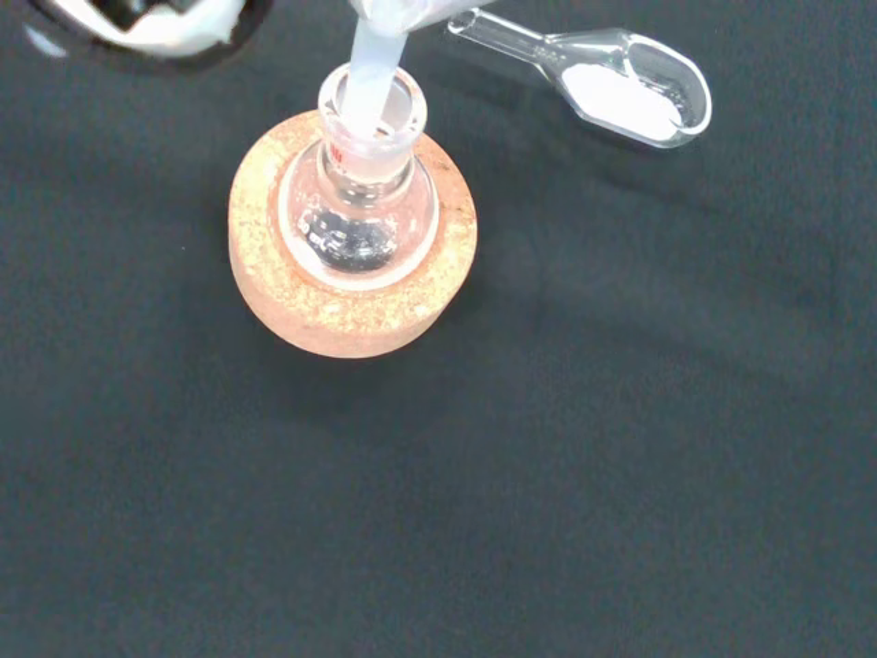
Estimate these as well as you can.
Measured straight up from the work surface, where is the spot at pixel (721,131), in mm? It's 0 mm up.
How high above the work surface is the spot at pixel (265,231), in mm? Its height is 30 mm.
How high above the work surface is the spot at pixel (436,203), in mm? It's 37 mm up.
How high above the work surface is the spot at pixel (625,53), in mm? It's 18 mm up.
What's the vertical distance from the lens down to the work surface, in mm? It's 271 mm up.
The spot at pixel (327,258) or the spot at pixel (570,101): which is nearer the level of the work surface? The spot at pixel (570,101) is lower.
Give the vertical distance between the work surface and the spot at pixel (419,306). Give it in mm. It's 28 mm up.
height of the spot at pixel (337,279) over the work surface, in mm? It's 30 mm up.
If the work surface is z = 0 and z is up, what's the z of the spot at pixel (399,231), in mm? Its height is 38 mm.
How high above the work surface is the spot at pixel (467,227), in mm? Its height is 29 mm.
